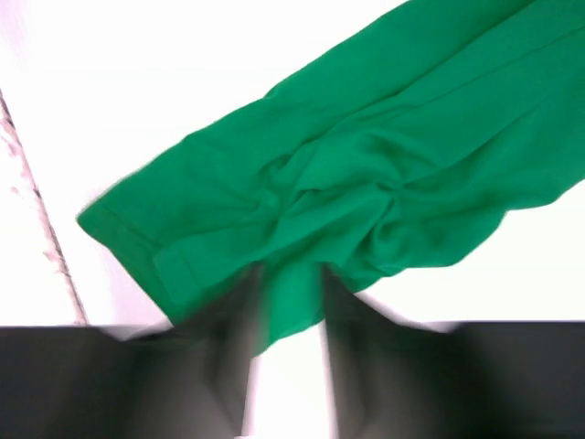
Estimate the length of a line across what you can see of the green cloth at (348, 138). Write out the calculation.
True size ≈ 14.3 cm
Edges: (305, 68), (426, 266)
Apparent size = √((426 - 305)² + (266 - 68)²) = 232 px
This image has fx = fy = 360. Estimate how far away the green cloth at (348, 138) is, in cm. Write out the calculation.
Distance = focal length × true size / apparent size = 360 × 14.3 / 232 = 22.2 cm
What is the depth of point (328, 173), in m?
0.218
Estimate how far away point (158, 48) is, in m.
0.205
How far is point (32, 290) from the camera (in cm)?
24.5
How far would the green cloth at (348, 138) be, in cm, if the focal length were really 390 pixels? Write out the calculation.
Distance = focal length × true size / apparent size = 390 × 14.3 / 232 = 24.0 cm
